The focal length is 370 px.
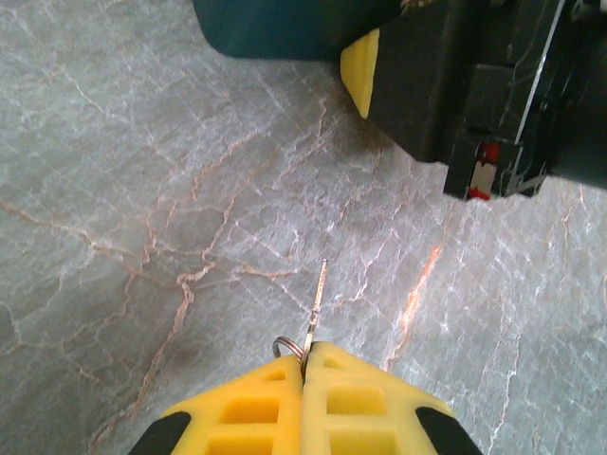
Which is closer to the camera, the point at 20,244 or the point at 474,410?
the point at 20,244

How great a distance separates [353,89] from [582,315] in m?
0.240

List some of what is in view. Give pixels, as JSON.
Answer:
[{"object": "key", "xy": [318, 301]}]

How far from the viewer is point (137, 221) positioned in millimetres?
122

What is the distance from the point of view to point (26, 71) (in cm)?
11.4

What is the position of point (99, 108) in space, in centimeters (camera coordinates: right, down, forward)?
(-6.7, -4.0, 12.3)

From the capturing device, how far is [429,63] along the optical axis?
133mm

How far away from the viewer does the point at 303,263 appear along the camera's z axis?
0.152 m

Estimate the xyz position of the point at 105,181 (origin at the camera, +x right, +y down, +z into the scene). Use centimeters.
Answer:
(-6.2, -1.5, 12.0)

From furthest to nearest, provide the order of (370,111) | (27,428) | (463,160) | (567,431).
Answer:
(567,431) > (370,111) > (463,160) > (27,428)

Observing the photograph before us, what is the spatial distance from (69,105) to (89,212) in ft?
0.118

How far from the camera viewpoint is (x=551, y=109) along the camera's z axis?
4.41 inches

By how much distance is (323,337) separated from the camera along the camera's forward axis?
0.490 feet

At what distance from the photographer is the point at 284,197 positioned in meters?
0.154

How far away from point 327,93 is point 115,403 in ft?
0.503

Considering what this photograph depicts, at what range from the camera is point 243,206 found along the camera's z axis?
14.3 centimetres

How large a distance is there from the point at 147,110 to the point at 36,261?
0.202 ft

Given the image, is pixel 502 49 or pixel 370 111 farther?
pixel 370 111
